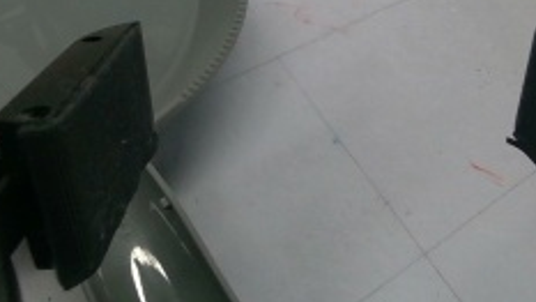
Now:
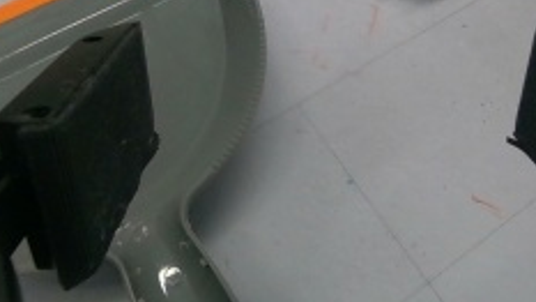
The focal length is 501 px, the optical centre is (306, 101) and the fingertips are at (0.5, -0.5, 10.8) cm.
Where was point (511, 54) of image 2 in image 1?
[506, 23]
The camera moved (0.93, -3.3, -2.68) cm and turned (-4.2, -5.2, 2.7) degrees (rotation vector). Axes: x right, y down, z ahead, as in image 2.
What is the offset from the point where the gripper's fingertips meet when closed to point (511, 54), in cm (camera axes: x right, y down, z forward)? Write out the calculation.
In image 1: (506, 23)
Lens distortion: small
With the camera's turn undone = (506, 23) rotated by (4.2, 5.2, -2.7) degrees = (559, -30)
Parallax in y = -30 − 54 = -84 px
Pixels from centre = -30 − 101 = -131 px
Depth = (focal length × move down − pixels from centre × move ahead) / parallax = (501 × (-3.3) − (-131) × (-2.68)) / (-84) = (-1653.3 − 351.08) / (-84) = -2004.38 / (-84) = 23.9 cm
Right of the camera = (x − centre x) × depth / focal length = (511 − 306) × 23.9 / 501 = 9.8 cm
Down from the camera = (y − centre y) × depth / focal length = (54 − 101) × 23.9 / 501 = -2.2 cm
Offset = (right, down, depth) − fingertips = (9.8, -2.2, 23.9) − (0.5, -0.5, 10.8) = (9.3, -1.7, 13.1) cm
If I closed now, would that point be between the fingertips? no
